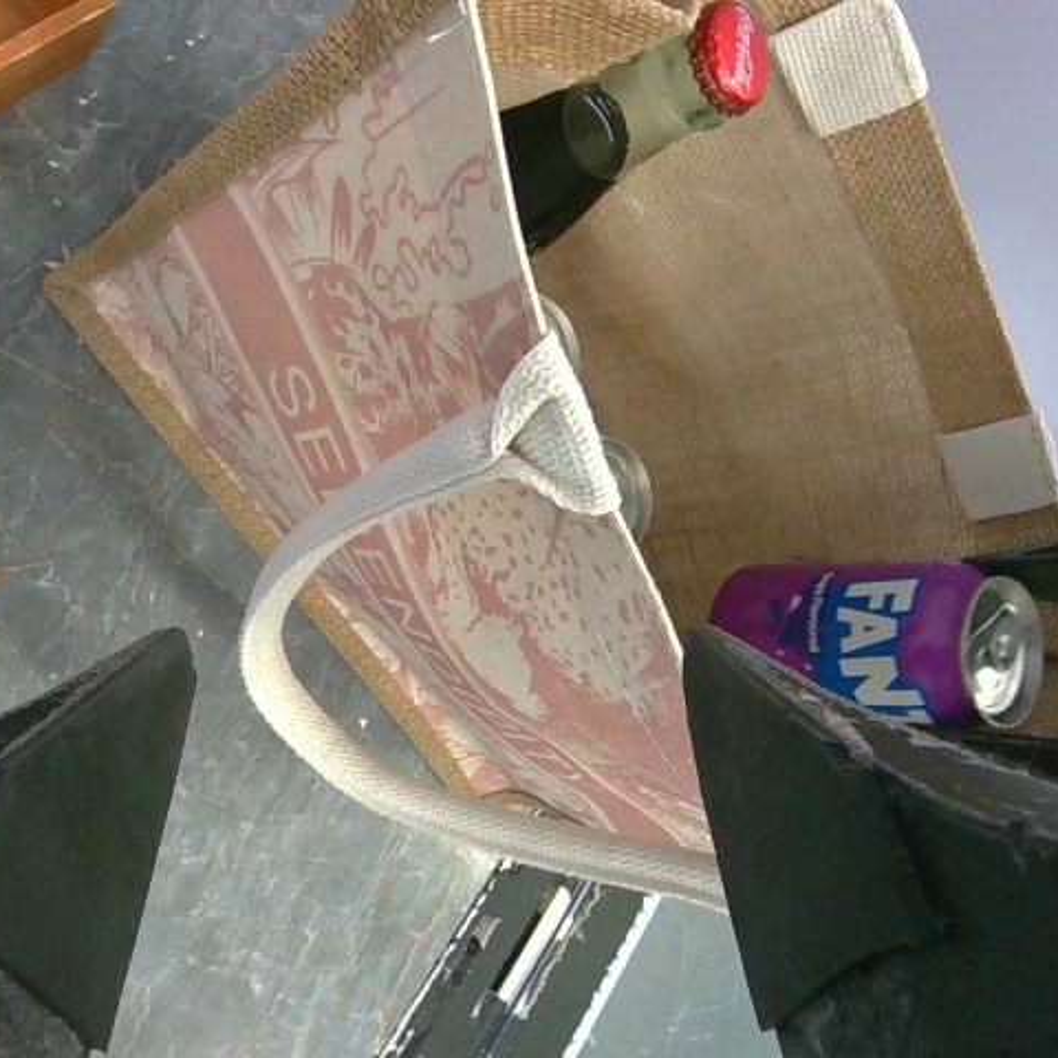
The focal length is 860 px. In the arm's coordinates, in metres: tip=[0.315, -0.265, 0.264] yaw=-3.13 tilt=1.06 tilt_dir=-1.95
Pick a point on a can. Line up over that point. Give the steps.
Can: pixel (913, 640)
Going straight down, the gripper lands at: (95, 603)
Offset right in the picture ~ 0.224 m
Offset up in the picture ~ -0.013 m
Picture right, in the arm's axes = (cos(yaw), sin(yaw)) = (cos(-3.13), sin(-3.13)) = (-1.000, -0.012)
Picture up, in the arm's axes = (-sin(yaw), cos(yaw)) = (0.012, -1.000)
Move = offset right * picture right + offset up * picture up = 0.224 * (-1.000, -0.012) + (-0.013) * (0.012, -1.000) = (-0.224, 0.010) m
Goal = tip + move = (0.315, -0.265) + (-0.224, 0.010) = (0.091, -0.255) m
Distance to move = sqrt((-0.224)**2 + 0.010**2) = 0.224 m
Already lined up (within 0.02 m)? 0.224 >= 0.02, so no
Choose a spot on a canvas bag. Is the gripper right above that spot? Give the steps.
Canvas bag: pixel (311, 307)
Going straight down, the gripper lands at: (95, 603)
Offset right in the picture ~ 0.022 m
Offset up in the picture ~ 0.088 m
Picture right, in the arm's axes = (cos(yaw), sin(yaw)) = (cos(-3.13), sin(-3.13)) = (-1.000, -0.012)
Picture up, in the arm's axes = (-sin(yaw), cos(yaw)) = (0.012, -1.000)
Move = offset right * picture right + offset up * picture up = 0.022 * (-1.000, -0.012) + 0.088 * (0.012, -1.000) = (-0.021, -0.088) m
Goal = tip + move = (0.315, -0.265) + (-0.021, -0.088) = (0.294, -0.353) m
Distance to move = sqrt((-0.021)**2 + (-0.088)**2) = 0.090 m
Lined up (within 0.02 m)? 0.090 >= 0.02, so no
